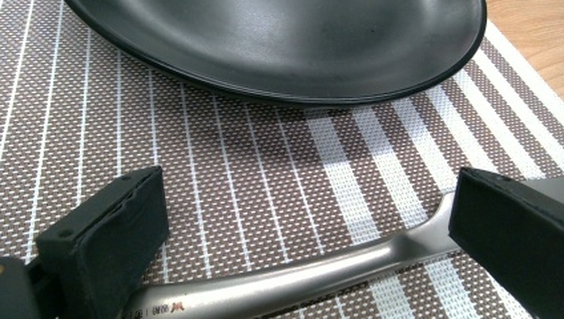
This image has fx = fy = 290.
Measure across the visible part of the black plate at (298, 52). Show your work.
Real size ≈ 13.7 cm
Edges: (131, 53), (472, 53)
Apparent size = 472 − 131 = 341 px
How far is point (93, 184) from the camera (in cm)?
10.1
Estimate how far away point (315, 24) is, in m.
0.151
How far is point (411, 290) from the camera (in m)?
0.098
